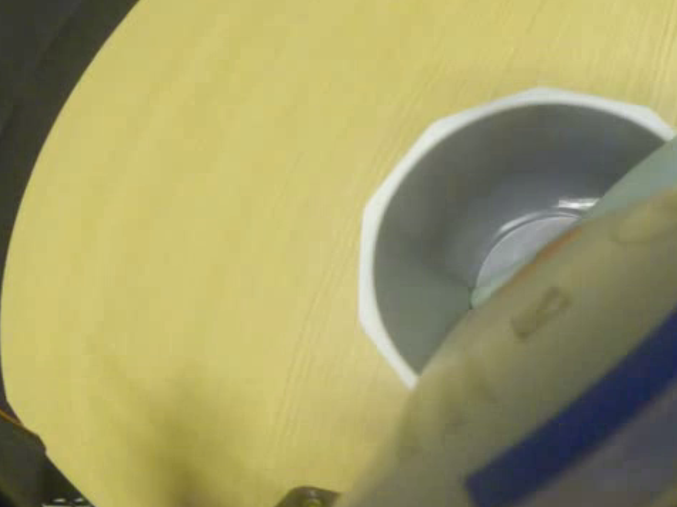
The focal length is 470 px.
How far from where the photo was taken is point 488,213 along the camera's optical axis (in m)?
0.163

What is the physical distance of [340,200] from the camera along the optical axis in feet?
0.740

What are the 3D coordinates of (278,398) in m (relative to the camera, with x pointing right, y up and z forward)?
(-0.035, -0.077, 0.218)

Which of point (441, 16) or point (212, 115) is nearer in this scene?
point (441, 16)

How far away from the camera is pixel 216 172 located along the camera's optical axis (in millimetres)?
276

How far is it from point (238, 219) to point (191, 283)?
5.1cm

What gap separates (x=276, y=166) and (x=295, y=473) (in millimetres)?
175

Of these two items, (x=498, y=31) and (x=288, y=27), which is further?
(x=288, y=27)

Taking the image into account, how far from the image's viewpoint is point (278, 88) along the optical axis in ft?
0.894

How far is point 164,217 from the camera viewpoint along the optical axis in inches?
11.60

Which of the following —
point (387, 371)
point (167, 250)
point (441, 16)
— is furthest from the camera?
point (167, 250)

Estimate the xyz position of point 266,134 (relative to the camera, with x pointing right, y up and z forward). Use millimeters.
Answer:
(-46, 75, 264)

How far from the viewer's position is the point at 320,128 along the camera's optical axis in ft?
0.805

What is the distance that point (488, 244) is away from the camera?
170 millimetres

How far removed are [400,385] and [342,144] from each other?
134 millimetres

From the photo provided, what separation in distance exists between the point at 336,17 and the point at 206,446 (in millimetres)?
297

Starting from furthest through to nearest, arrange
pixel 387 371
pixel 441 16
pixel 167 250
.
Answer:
pixel 167 250
pixel 441 16
pixel 387 371

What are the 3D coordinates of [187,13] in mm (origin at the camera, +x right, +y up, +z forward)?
(-174, 238, 378)

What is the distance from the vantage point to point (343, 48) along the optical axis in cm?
25.8

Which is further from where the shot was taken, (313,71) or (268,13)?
(268,13)

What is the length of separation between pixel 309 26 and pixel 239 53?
0.059 metres

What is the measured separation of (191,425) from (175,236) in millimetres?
123

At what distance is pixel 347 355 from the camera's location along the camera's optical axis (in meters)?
0.204
